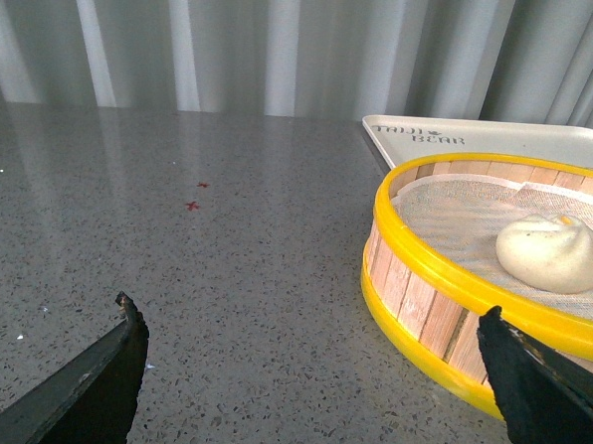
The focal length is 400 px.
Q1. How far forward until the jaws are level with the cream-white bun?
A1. Looks like 125 mm.

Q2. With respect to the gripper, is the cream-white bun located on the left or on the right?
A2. Right, I think.

